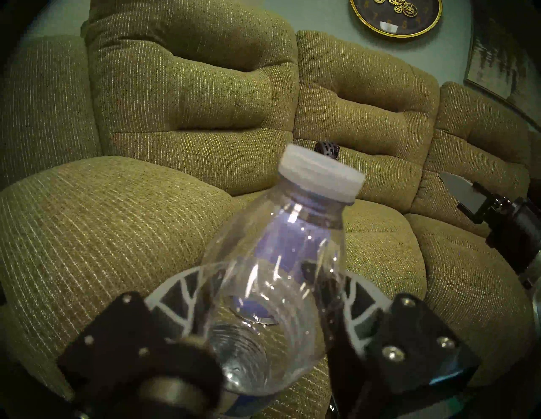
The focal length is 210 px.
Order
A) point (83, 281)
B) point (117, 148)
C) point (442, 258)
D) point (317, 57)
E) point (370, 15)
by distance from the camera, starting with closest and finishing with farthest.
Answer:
point (83, 281), point (117, 148), point (442, 258), point (317, 57), point (370, 15)

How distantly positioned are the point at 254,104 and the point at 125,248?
1.963ft

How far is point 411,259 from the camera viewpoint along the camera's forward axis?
1.650 feet

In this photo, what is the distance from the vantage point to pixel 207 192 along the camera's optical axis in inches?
11.88

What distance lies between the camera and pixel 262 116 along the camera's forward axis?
677mm

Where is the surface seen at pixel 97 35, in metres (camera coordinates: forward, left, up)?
(0.351, 0.412, 0.416)

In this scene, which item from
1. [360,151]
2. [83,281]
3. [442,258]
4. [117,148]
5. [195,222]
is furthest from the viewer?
[360,151]

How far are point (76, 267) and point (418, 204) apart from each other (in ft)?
3.728

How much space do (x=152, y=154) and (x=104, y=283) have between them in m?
0.403

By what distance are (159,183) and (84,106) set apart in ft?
1.229

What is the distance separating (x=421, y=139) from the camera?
82.8 centimetres

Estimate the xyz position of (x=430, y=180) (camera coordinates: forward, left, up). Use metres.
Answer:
(0.854, -0.735, 0.126)

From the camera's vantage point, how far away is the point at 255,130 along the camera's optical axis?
70.1 cm

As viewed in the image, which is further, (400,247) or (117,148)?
(400,247)

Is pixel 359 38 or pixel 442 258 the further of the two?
pixel 359 38

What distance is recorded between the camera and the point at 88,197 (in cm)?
21.3

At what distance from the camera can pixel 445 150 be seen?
815 mm

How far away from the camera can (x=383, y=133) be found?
0.819 metres

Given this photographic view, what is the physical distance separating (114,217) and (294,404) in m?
0.249

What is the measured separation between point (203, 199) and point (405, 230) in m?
0.664

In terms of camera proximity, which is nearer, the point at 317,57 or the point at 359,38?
the point at 317,57

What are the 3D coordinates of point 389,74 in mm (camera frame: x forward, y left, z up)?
(774, -511, 568)

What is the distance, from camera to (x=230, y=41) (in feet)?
1.838
